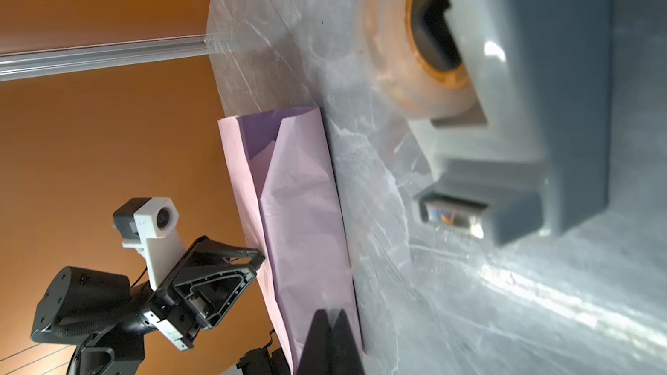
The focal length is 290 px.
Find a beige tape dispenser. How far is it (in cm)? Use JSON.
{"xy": [526, 90], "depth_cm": 7.5}
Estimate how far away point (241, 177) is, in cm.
28.3
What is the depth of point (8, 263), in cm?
69.8
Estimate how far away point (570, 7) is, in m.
0.08
